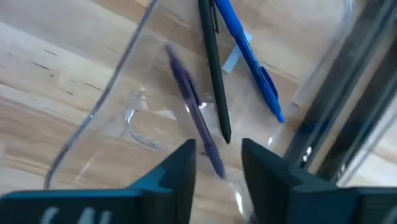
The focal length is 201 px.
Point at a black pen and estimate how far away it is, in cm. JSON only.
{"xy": [213, 74], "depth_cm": 18.8}
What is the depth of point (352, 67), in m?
0.208
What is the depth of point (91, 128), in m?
0.185
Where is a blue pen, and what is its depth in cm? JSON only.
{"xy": [252, 62], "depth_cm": 18.8}
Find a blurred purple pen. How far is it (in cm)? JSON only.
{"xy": [193, 112], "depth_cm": 20.0}
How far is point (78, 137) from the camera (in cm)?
18.4
